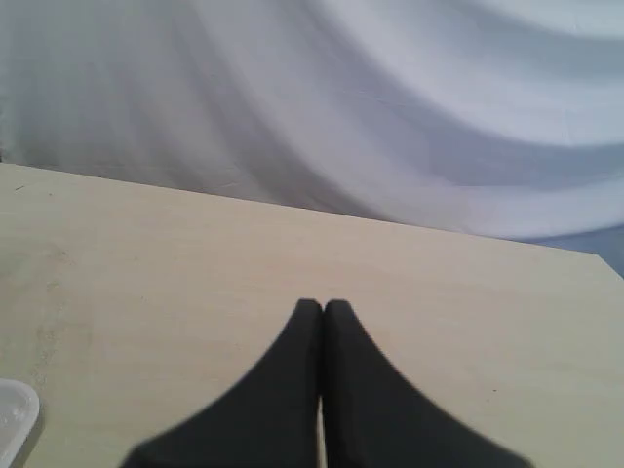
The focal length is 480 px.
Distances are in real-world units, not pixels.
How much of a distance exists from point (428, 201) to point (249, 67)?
0.604 m

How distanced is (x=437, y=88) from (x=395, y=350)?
87.4 cm

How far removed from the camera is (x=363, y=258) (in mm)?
620

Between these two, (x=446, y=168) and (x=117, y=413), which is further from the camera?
(x=446, y=168)

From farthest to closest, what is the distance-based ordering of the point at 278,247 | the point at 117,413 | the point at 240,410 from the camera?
1. the point at 278,247
2. the point at 117,413
3. the point at 240,410

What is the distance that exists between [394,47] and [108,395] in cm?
99.4

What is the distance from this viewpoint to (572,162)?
1.289 meters

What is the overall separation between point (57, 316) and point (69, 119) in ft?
2.943

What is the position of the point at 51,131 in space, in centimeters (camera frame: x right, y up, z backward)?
(-64.3, 20.7, -120.3)

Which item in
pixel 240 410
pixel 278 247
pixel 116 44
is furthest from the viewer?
pixel 116 44

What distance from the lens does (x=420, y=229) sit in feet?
2.406

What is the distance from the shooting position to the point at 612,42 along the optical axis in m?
1.142

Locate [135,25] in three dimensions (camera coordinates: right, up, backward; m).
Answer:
(-0.391, 0.420, -1.079)

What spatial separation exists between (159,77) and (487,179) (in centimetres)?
88.8

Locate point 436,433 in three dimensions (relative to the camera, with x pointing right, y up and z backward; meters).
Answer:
(0.016, -0.029, -0.063)

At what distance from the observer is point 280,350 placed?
0.295 ft

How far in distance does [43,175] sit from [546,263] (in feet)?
2.391

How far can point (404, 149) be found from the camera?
126.1 centimetres

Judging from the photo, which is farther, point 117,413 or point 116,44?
point 116,44

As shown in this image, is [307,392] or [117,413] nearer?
[307,392]

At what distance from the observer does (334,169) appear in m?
1.276

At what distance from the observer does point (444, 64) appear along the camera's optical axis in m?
1.159

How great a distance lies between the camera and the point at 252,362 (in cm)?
41.8
